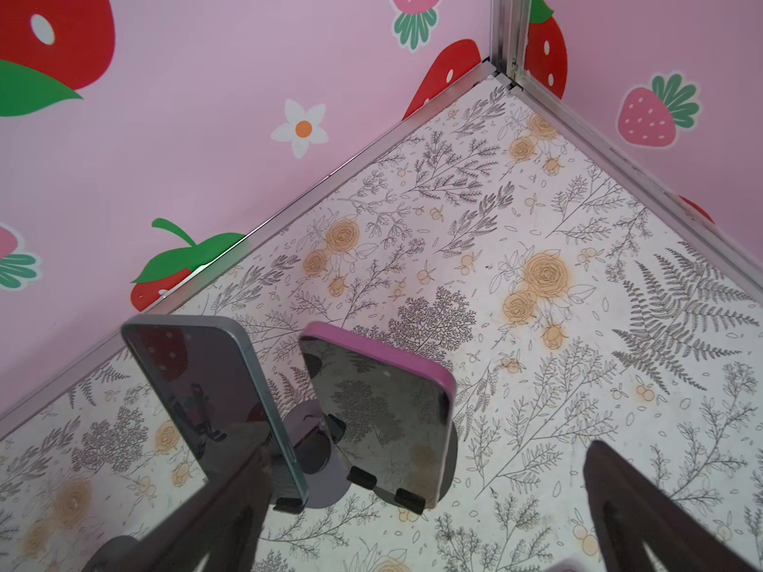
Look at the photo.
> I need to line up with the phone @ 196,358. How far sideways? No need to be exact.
left 5in
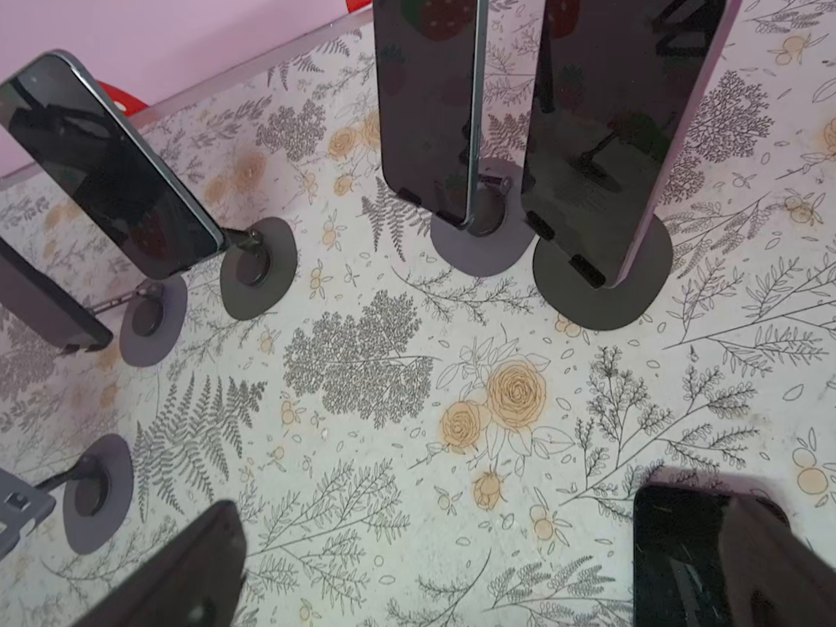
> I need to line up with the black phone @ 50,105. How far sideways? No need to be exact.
left 10in
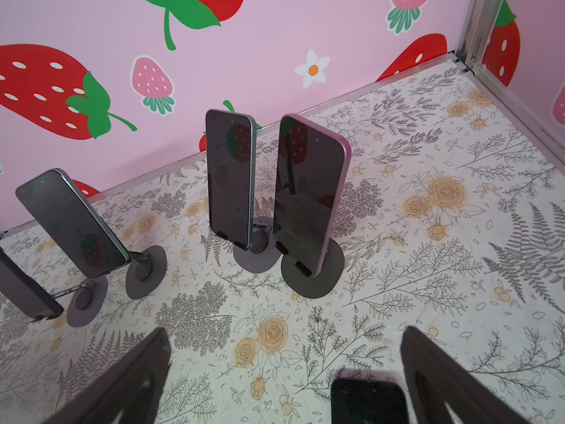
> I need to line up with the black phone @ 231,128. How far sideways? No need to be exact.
left 2in
